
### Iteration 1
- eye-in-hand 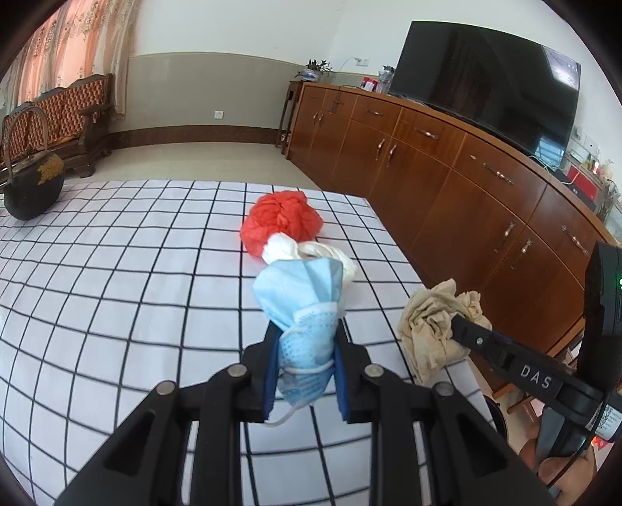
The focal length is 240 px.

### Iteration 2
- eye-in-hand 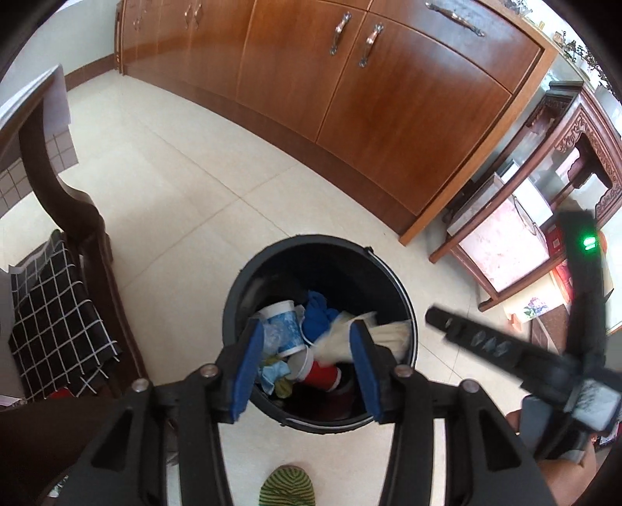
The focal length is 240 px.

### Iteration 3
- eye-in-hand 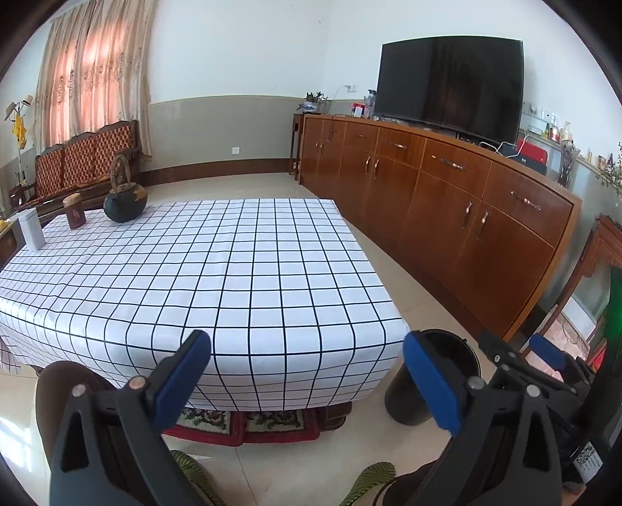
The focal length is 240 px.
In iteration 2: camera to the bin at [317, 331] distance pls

16.0 in

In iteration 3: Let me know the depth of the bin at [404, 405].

21.0 in

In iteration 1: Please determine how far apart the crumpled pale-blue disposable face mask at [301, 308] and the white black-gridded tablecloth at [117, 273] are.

8.1 in

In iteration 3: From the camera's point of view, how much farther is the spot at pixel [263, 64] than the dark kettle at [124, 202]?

57.7 in

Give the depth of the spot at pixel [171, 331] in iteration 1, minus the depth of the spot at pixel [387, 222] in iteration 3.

-46.3 in

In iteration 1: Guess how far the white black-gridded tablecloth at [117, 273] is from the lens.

7.3 in

